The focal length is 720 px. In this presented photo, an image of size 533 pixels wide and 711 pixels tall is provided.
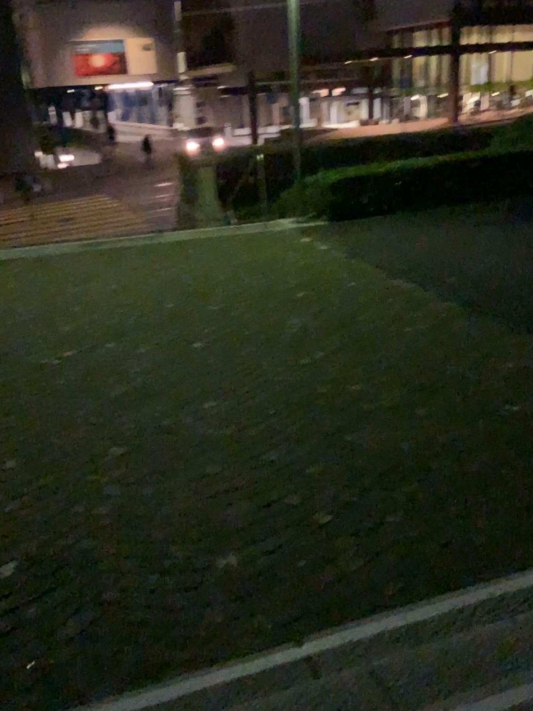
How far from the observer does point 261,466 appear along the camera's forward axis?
12.0 ft

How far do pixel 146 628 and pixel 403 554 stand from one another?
1.04 m

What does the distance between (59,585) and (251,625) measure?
2.72 feet

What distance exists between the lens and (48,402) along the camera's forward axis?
463 centimetres

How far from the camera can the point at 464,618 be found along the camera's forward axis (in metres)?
2.28

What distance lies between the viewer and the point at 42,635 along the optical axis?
256cm

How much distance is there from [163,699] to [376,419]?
7.99 ft

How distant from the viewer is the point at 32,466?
3795 millimetres

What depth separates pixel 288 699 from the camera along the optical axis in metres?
1.84

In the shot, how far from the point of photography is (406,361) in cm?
492

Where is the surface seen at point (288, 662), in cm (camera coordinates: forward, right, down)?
(218, 7, 94)

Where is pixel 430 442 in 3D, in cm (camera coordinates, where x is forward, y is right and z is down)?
(377, 86, 46)

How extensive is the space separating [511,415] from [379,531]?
1.36 meters

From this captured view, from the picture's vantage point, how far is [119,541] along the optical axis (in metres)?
3.10

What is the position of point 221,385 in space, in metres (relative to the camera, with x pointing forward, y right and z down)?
(4.76, -0.30, 0.20)

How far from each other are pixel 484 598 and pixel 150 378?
3.14 metres

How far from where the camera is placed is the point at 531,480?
332 centimetres

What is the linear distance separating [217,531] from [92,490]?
75 centimetres
